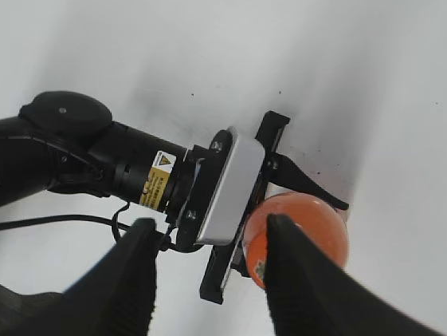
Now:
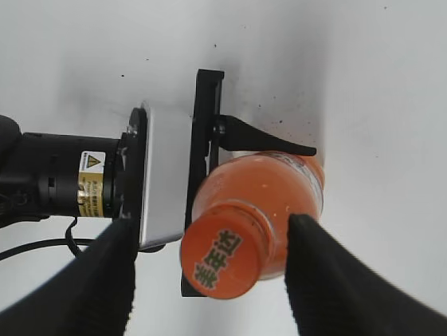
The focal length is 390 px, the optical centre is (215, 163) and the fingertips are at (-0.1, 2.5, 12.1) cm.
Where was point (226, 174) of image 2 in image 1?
[282, 203]
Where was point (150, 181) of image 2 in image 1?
[220, 192]
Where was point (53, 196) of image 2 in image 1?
[125, 180]
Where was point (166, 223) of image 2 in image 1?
[222, 228]
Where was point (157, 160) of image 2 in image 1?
[230, 175]
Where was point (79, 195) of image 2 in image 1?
[145, 186]
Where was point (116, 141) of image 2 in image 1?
[185, 150]
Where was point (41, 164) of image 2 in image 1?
[124, 151]
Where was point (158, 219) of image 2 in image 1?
[217, 223]
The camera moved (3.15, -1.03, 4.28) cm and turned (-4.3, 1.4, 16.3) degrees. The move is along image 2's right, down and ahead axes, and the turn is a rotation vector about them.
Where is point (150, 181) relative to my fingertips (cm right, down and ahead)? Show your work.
In image 1: (220, 192)
Lens distortion: small
Corrected for the turn = (220, 192) rotated by (4.3, -1.4, -16.3) degrees = (214, 162)
Shift in x = 214 - 150 = 64 px
Pixels from centre = 214 - 215 = -1 px
Depth = (focal length * move right - pixels from centre * move ahead) / shift = (390 * 3.15 - (-1) * 4.28) / 64 = (1228.5 - (-4.28)) / 64 = 1232.78 / 64 = 19.3 cm
Right of the camera = (x - centre x) * depth / focal length = (150 - 215) * 19.3 / 390 = -3.2 cm
Down from the camera = (y - centre y) * depth / focal length = (181 - 163) * 19.3 / 390 = 0.9 cm
From the fingertips = (right, down, depth) - fingertips = (-3.2, 0.9, 19.3) - (-0.1, 2.5, 12.1) = (-3.1, -1.6, 7.2) cm
Is that point where the fingertips would close? no
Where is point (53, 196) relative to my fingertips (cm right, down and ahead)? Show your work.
In image 1: (125, 180)
Lens distortion: small
Corrected for the turn = (125, 180) rotated by (4.3, -1.4, -16.3) degrees = (120, 177)
Shift in x = 120 - 53 = 67 px
Pixels from centre = 120 - 215 = -95 px
Depth = (focal length * move right - pixels from centre * move ahead) / shift = (390 * 3.15 - (-95) * 4.28) / 67 = (1228.5 - (-406.6)) / 67 = 1635.1 / 67 = 24.4 cm
Right of the camera = (x - centre x) * depth / focal length = (53 - 215) * 24.4 / 390 = -10.1 cm
Down from the camera = (y - centre y) * depth / focal length = (196 - 163) * 24.4 / 390 = 2.1 cm
From the fingertips = (right, down, depth) - fingertips = (-10.1, 2.1, 24.4) - (-0.1, 2.5, 12.1) = (-10.0, -0.4, 12.3) cm
Is that point where the fingertips would close? no
